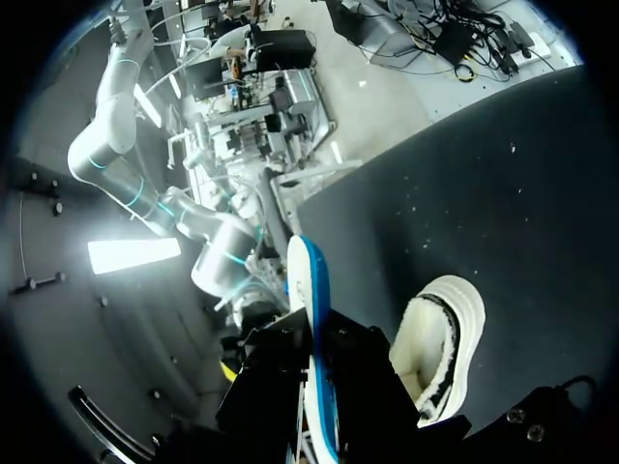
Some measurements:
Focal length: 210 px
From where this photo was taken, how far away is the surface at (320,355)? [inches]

It's about 3.6 in away.

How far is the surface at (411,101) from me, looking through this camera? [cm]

The surface at (411,101) sits about 80.6 cm away.

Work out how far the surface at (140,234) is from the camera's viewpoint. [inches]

The surface at (140,234) sits about 93.4 in away.

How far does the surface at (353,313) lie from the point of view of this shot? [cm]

Depth: 48.8 cm.

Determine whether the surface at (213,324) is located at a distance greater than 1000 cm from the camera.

No

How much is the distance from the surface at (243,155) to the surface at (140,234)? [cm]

The distance is about 233.8 cm.

